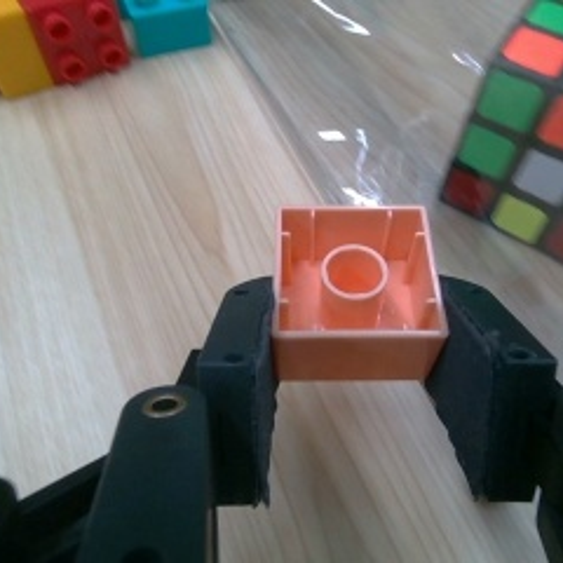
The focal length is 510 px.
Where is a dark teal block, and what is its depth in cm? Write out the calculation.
Location: (172, 29)
Edge pixels: (134, 28), (209, 28)
Apparent span = 209 - 134 = 75 px
Physical span ~ 3.0 cm
Distance from the camera = focal length * physical span / apparent span = 510 * 3.0 / 75 = 20.4 cm
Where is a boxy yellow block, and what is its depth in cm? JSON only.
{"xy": [3, 64], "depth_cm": 18.5}
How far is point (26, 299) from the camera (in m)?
0.150
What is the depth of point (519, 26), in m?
0.139
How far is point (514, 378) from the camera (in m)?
0.070
